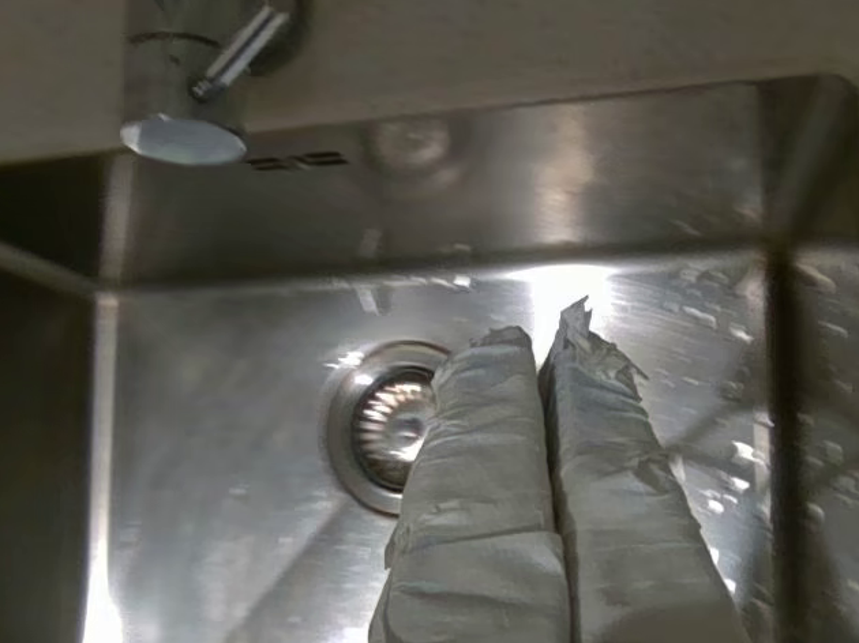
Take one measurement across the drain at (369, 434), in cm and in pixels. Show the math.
Actual span ≈ 10.7 cm
Edge pixels: (349, 491), (404, 342)
Apparent span = sqrt((404 - 349)^2 + (491 - 342)^2) = 159 px
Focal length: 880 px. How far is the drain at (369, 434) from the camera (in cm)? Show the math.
Depth = focal length * actual span / apparent span = 880 * 10.7 / 159 = 59.2 cm
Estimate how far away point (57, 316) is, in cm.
60.1
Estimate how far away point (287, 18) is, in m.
0.382
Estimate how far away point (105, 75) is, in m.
0.400
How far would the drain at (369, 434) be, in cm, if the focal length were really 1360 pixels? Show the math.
Depth = focal length * actual span / apparent span = 1360 * 10.7 / 159 = 91.5 cm
